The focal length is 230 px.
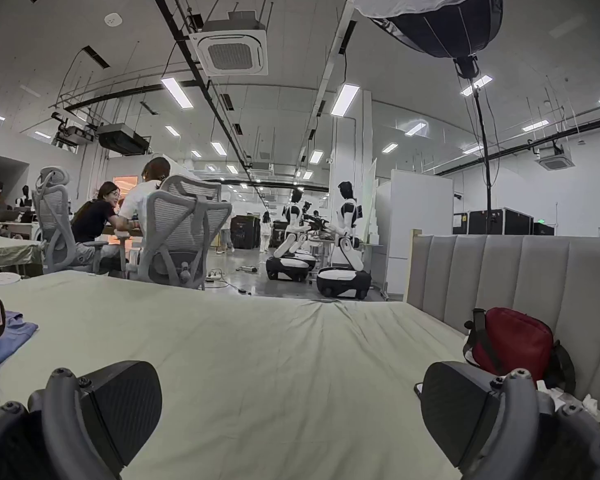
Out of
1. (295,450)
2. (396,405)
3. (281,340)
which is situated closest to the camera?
(295,450)

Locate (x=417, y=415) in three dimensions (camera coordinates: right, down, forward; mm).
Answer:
(213, 310, 304)

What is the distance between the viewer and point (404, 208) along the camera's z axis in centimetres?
292.6

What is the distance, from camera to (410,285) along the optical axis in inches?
41.87

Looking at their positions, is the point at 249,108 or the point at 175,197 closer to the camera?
the point at 175,197

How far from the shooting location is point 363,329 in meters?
0.72

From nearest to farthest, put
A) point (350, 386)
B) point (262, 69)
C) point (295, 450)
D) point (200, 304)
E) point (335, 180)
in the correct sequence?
point (295, 450), point (350, 386), point (200, 304), point (262, 69), point (335, 180)

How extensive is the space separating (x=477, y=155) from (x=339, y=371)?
27.185ft

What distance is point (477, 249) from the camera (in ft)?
2.11

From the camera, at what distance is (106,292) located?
2.425ft

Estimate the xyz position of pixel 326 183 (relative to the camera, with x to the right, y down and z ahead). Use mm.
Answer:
(852, -1834, 7460)

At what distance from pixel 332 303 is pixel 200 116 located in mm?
7251

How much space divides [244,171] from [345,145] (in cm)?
374.9

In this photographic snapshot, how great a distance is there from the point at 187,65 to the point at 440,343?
5.57 metres

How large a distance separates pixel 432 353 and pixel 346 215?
96.14 inches

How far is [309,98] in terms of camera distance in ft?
19.12

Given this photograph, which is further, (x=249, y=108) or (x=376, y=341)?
(x=249, y=108)

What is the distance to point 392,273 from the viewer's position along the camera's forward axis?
297.5cm

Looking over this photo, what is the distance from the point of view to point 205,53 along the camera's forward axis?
239.3cm

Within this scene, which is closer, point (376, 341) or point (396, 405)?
point (396, 405)

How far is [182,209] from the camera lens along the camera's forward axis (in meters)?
1.06

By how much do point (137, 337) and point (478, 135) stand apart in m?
8.96

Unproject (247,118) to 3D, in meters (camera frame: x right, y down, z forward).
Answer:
(-1.660, -3.902, 6.736)
